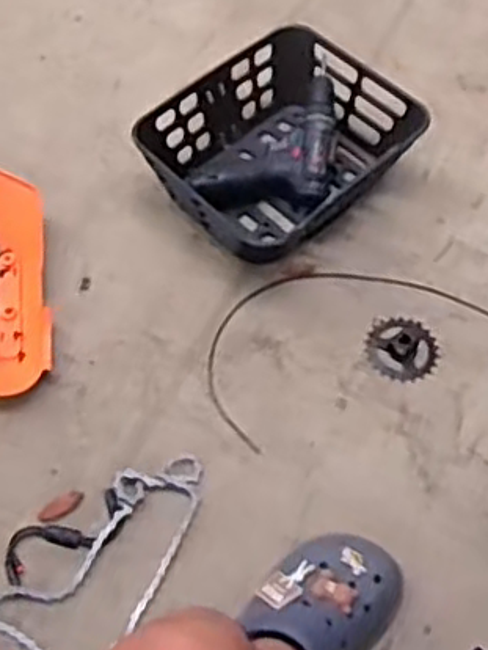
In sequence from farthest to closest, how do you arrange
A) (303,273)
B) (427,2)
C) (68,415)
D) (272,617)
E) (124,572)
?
(427,2) > (303,273) > (68,415) > (124,572) > (272,617)

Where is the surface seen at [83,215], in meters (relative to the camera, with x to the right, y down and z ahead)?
(-0.218, -0.149, 1.177)

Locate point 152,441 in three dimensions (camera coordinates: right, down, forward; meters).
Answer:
(-0.106, 0.135, 1.021)

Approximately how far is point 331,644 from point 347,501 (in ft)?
0.602

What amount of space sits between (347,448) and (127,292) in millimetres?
336

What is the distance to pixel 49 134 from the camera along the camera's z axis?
124.9 cm

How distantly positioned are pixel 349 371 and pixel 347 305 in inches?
3.66

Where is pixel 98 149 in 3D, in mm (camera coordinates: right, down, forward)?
(-209, -251, 1235)

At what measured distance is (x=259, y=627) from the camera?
2.778ft

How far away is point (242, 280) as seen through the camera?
113.6cm

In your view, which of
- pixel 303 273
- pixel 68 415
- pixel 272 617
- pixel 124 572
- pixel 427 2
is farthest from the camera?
pixel 427 2

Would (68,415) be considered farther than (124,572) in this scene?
Yes

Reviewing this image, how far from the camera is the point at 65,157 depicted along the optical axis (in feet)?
4.013

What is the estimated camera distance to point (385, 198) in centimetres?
120.9

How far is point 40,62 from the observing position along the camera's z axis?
52.09 inches

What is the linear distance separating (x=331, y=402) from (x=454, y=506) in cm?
17.5

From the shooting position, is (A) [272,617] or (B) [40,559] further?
(B) [40,559]

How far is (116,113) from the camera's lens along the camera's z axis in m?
1.269

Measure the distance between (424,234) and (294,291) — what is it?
199 mm

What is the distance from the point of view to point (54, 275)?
1118 mm

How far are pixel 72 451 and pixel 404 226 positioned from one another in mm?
526

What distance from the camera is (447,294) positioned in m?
1.142

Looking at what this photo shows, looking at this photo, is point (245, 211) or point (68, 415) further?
point (245, 211)
